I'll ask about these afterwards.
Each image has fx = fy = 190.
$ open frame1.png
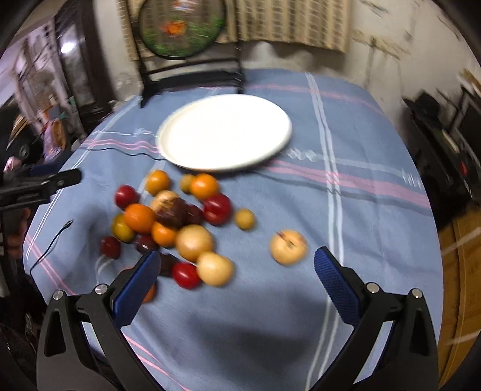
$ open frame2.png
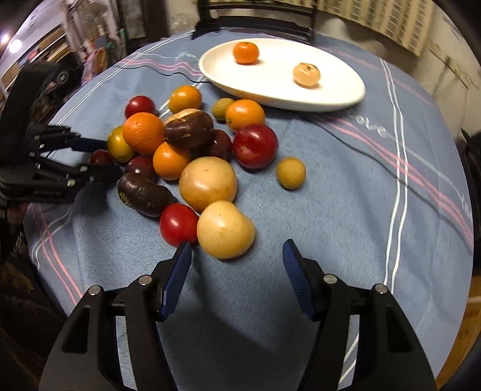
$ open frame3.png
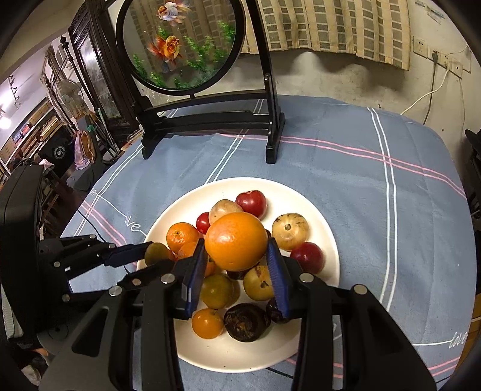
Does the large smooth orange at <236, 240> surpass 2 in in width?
No.
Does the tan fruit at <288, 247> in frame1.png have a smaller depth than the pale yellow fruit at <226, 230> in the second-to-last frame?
No.
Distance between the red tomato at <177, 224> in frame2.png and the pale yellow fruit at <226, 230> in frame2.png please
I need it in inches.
1.4 in.
